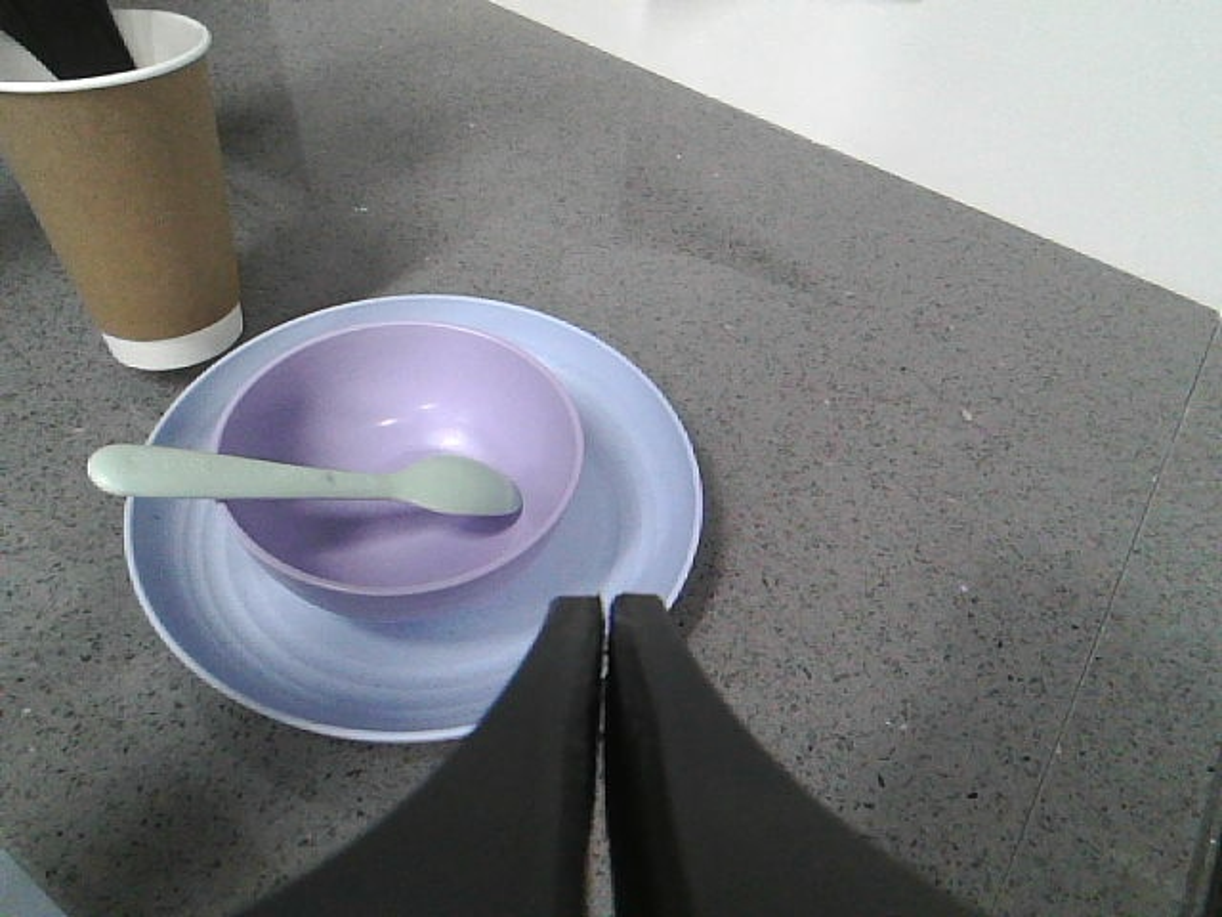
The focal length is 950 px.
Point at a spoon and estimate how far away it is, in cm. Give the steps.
Pixel: (455, 486)
Edges: (88, 473), (513, 487)
Apparent span = sqrt((513 - 88)^2 + (487 - 473)^2) = 425 px
Physical span ≈ 15.1 cm
Distance = focal length * physical span / apparent span = 950 * 15.1 / 425 = 33.8 cm
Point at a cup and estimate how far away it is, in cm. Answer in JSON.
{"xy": [111, 153], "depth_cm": 34.2}
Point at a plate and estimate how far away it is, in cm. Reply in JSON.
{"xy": [417, 679], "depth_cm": 33.5}
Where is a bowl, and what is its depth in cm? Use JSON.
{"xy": [396, 392], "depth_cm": 40.7}
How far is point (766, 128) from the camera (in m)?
0.652
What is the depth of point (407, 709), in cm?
31.9
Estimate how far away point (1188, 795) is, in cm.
34.3
